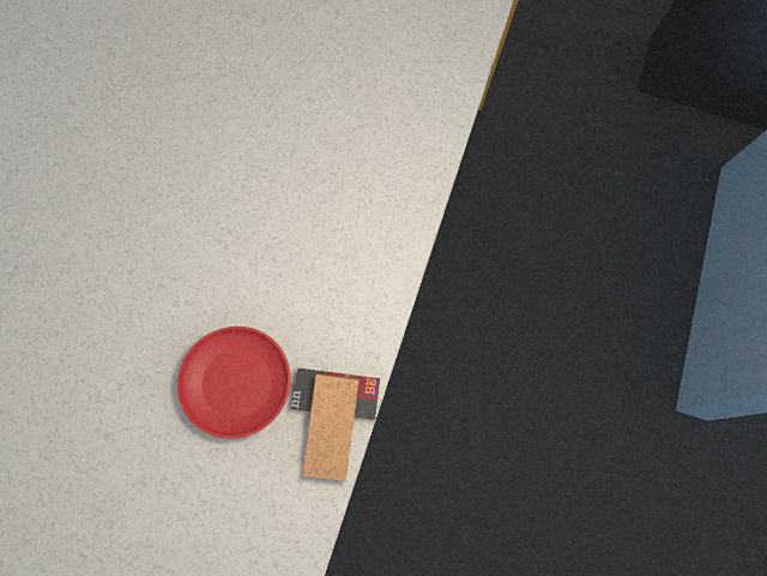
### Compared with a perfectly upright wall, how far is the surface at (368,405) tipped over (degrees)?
90

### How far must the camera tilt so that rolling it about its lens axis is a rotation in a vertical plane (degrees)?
73

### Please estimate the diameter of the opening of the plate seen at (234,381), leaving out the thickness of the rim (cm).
13.8

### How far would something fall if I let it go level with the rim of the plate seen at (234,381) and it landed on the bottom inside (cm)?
1.8

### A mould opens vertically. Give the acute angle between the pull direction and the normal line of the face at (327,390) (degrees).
12

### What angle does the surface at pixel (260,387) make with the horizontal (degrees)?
0

